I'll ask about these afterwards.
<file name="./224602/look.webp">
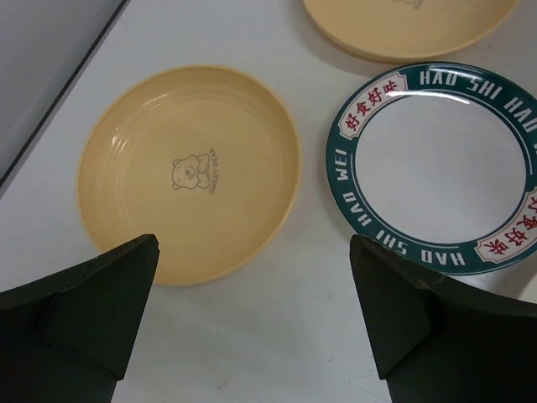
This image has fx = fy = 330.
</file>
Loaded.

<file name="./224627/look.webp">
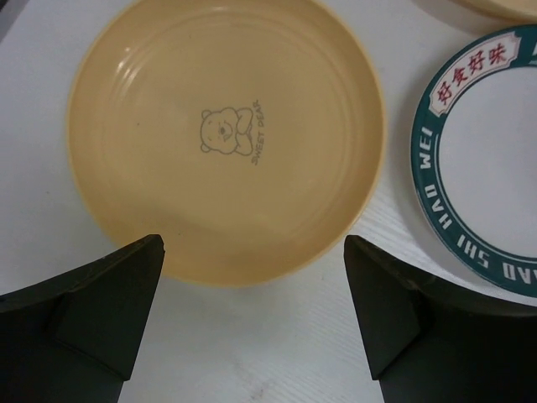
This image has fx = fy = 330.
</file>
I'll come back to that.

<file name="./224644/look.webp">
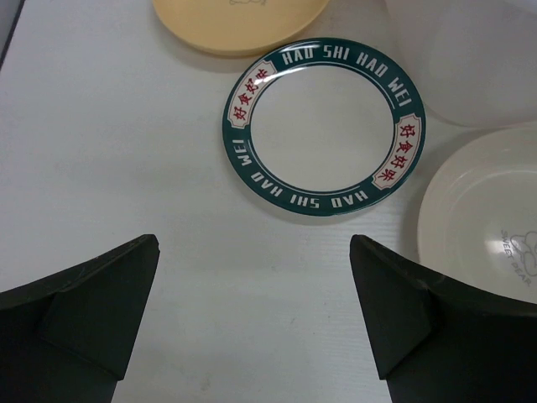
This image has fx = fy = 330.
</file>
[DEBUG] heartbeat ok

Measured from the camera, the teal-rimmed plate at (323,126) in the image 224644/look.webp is 30.9 centimetres away.
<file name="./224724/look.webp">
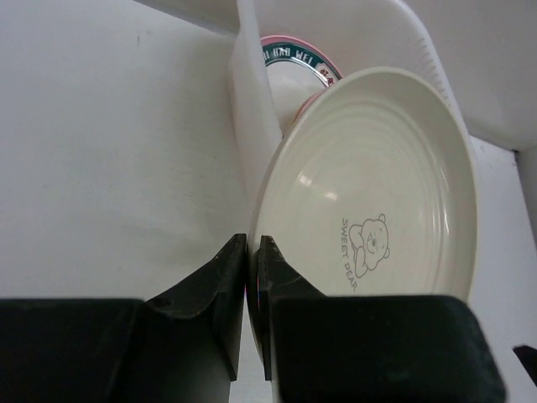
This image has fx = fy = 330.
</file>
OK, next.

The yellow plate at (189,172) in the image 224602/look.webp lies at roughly 30.0 centimetres from the camera.
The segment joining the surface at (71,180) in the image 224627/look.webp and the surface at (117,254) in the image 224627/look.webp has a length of 14.4 centimetres.
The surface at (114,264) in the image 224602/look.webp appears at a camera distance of 10.6 centimetres.
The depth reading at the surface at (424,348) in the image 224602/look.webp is 8.1 centimetres.
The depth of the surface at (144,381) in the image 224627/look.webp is 21.4 centimetres.
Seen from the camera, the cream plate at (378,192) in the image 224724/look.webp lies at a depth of 20.9 centimetres.
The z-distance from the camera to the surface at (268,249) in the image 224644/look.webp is 28.3 centimetres.
